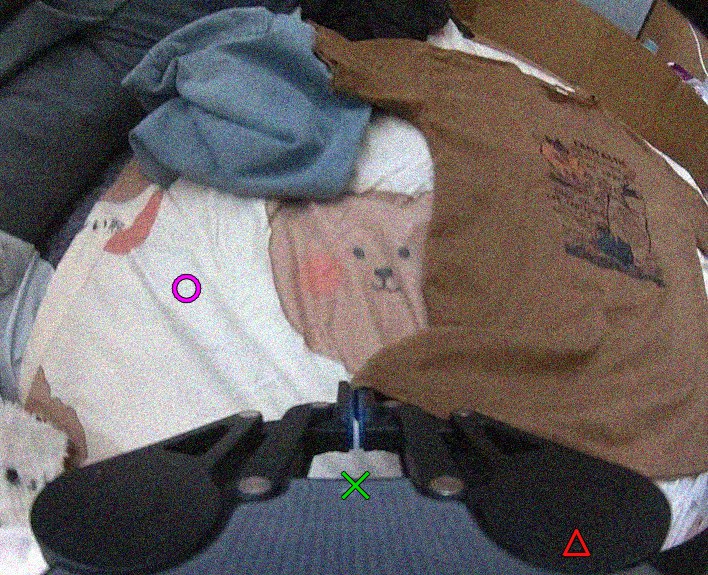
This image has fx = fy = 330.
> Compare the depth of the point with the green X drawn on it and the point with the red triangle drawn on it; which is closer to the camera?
The point with the red triangle drawn on it.
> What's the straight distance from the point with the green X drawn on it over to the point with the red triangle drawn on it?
4.5 cm.
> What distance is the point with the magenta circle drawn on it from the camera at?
23.3 cm.
